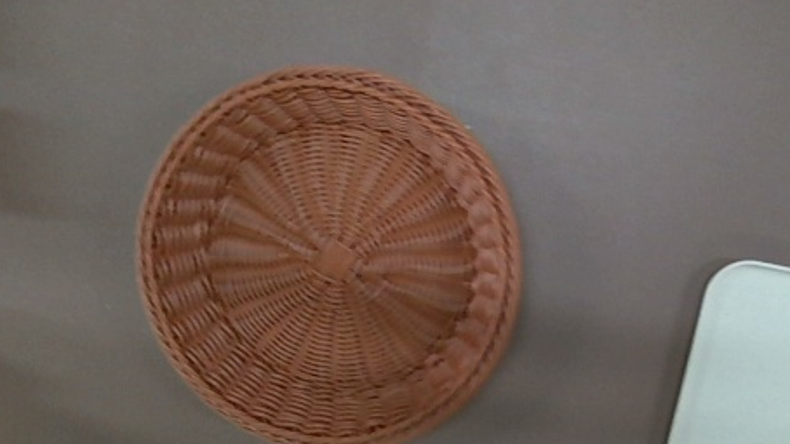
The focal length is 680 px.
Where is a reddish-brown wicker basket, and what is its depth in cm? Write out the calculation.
Pixel: (329, 248)
Edges: (140, 260), (519, 260)
Apparent size = 519 - 140 = 379 px
True size: about 28.8 cm
Distance = focal length * true size / apparent size = 680 * 28.8 / 379 = 51.7 cm
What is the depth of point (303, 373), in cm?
56.3
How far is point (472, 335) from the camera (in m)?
0.53
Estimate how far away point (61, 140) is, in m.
0.55
